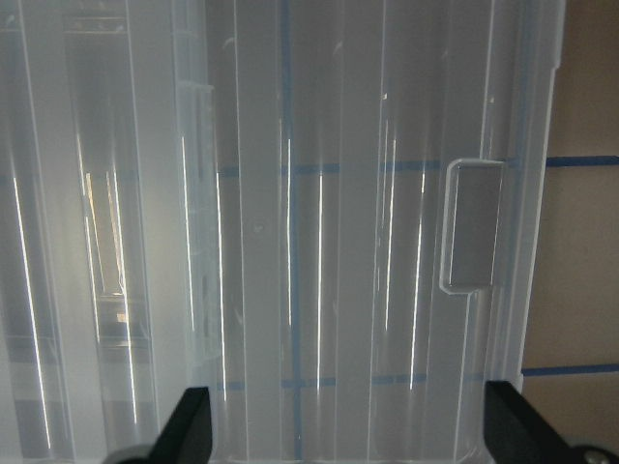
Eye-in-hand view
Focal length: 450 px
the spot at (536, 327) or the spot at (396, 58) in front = the spot at (396, 58)
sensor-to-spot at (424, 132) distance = 17.8 in
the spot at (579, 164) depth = 18.3 in
